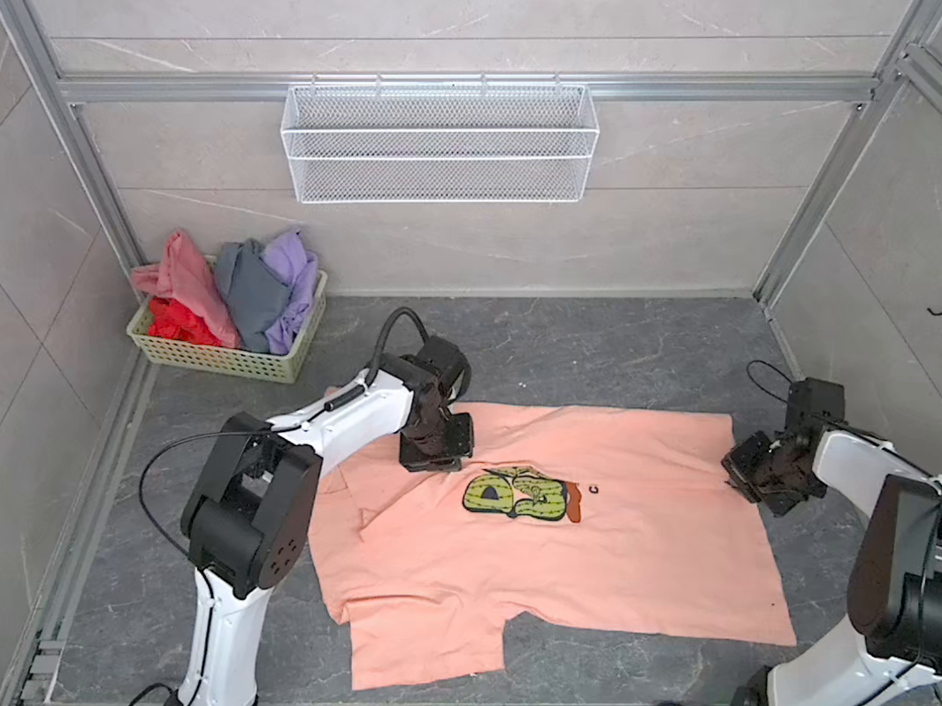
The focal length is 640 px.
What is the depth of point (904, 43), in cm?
87.8
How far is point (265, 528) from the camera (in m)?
0.53
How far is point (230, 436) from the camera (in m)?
0.55
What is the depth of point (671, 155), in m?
1.03
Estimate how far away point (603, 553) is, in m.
0.92
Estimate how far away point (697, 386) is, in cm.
110.0
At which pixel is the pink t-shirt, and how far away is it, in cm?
(185, 277), 107.3 cm
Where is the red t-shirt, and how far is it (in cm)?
(166, 319), 101.1 cm
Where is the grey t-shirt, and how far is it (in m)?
(253, 295), 1.090 m
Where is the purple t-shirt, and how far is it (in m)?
(287, 258), 1.081 m
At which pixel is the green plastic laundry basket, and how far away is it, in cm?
(282, 367), 105.2 cm
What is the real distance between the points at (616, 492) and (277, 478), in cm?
62.2
